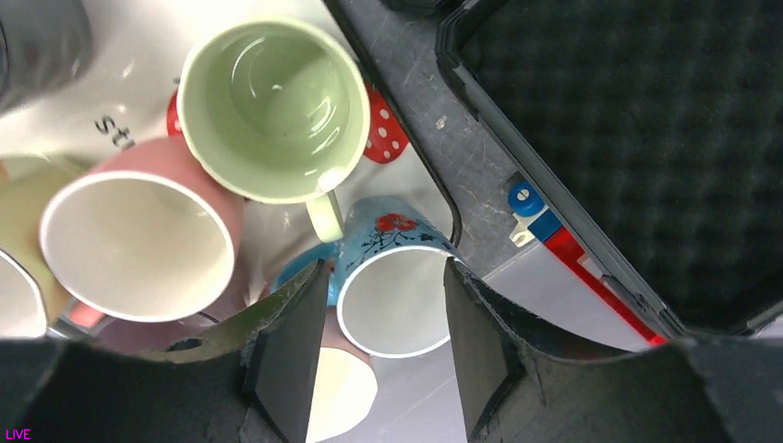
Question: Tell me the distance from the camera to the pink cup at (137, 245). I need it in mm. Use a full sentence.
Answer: The distance from the camera to the pink cup at (137, 245) is 229mm.

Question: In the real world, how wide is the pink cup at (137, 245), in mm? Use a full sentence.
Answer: A grasp on the pink cup at (137, 245) requires a jaw opening of about 82mm.

